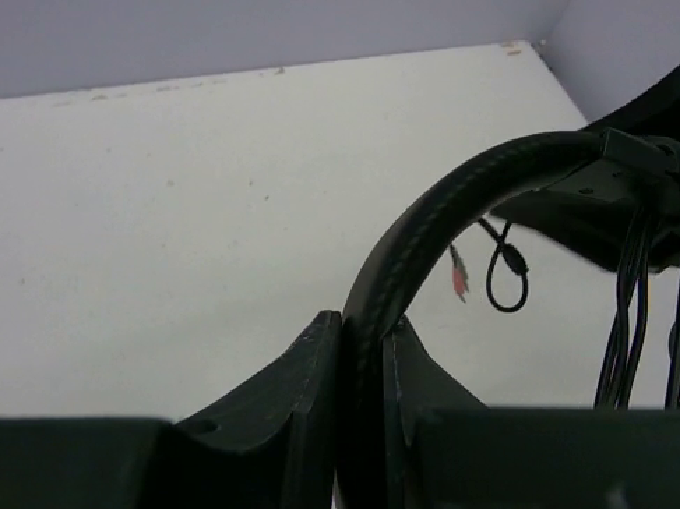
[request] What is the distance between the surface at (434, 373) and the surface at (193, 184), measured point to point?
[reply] 57.8 centimeters
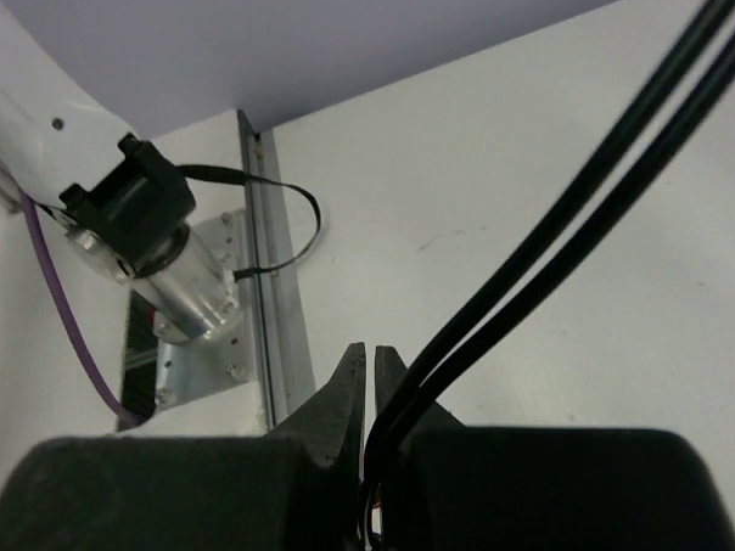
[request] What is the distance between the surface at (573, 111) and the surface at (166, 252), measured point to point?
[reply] 39.6 centimeters
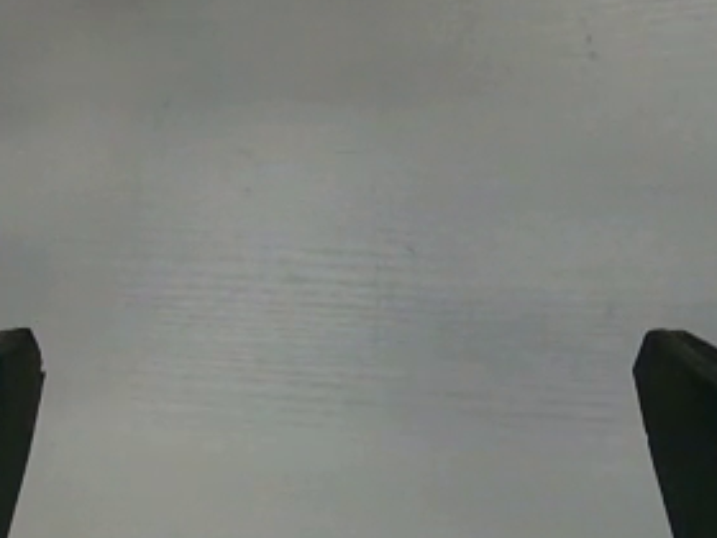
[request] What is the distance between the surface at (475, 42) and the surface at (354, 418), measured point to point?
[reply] 13.0 centimeters
